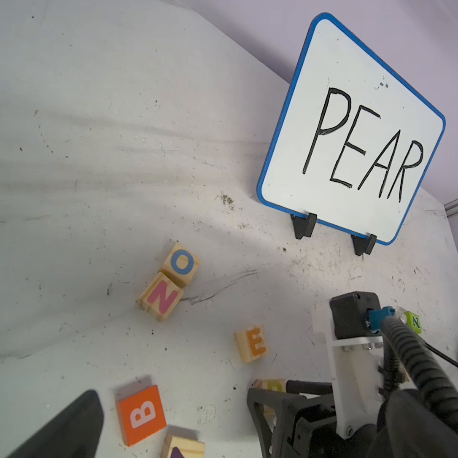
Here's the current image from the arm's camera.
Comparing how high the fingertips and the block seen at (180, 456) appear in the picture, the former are higher.
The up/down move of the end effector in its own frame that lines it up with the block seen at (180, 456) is 14.5 cm down.
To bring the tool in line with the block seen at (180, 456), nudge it left.
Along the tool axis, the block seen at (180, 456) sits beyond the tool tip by 6.4 cm.
